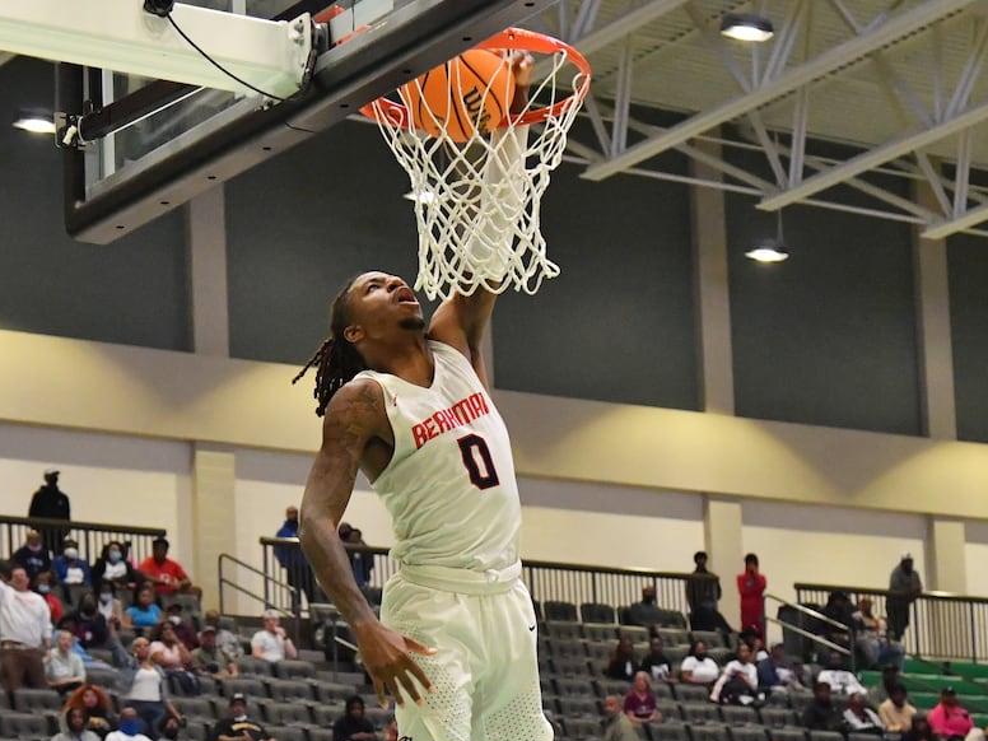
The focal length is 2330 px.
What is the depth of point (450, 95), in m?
6.773
